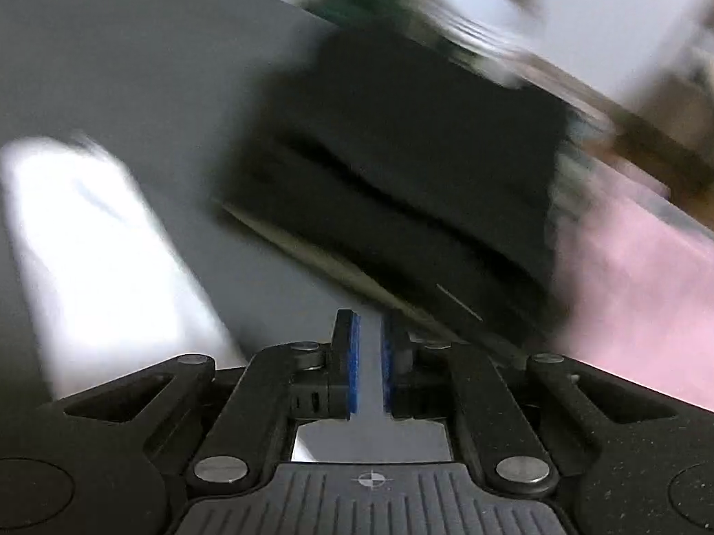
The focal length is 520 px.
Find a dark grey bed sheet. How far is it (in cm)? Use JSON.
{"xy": [98, 36], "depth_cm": 33.7}
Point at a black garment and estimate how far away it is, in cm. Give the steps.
Location: (389, 157)
Edge pixels: (278, 93), (552, 240)
Span in pixels = sqrt((552 - 278)^2 + (240 - 93)^2) = 311 px
Physical span: about 16.4 cm
Depth = focal length * physical span / span in pixels = 520 * 16.4 / 311 = 27.4 cm
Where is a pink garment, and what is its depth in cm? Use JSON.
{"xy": [653, 291], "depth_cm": 26.8}
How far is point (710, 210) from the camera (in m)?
1.440
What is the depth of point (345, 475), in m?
0.059
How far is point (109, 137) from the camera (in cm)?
28.0
